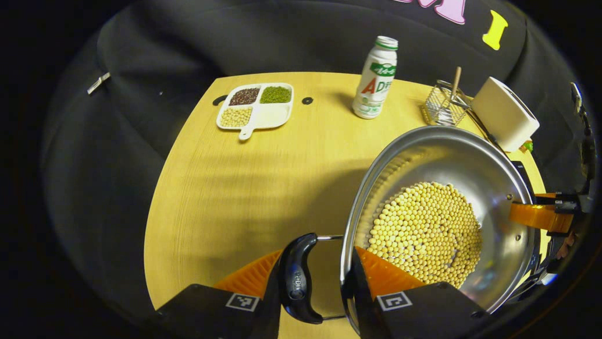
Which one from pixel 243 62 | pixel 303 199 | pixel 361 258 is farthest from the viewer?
pixel 243 62

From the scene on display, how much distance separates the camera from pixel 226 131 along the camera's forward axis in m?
0.358

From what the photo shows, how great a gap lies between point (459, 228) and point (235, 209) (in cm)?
32.1

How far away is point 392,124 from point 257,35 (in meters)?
0.457

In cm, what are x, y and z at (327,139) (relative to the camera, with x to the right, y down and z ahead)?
(5.0, -6.4, 34.1)

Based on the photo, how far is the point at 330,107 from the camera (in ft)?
1.293

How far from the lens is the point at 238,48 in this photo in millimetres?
411

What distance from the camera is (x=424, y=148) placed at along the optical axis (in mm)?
169

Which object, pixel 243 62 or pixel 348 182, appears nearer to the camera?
pixel 348 182

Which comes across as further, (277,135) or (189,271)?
(277,135)

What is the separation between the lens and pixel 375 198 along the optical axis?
175mm

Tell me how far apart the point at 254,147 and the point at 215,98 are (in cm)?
24.0

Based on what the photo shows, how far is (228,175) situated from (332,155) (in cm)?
18.4

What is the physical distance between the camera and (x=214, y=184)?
0.961 ft

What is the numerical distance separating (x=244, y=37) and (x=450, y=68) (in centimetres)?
72.5

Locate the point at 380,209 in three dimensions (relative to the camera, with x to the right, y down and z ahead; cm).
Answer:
(8.4, 4.9, 18.2)

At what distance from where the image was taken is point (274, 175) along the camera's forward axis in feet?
0.988

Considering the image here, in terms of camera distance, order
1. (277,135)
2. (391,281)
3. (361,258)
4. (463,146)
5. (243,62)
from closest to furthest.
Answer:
1. (391,281)
2. (361,258)
3. (463,146)
4. (277,135)
5. (243,62)

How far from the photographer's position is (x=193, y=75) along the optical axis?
460mm

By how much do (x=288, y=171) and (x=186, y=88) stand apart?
1.741 feet

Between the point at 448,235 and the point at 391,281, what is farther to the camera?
the point at 448,235

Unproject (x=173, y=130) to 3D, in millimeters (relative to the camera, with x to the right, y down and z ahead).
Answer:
(-509, -169, 599)

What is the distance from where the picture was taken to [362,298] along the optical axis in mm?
68
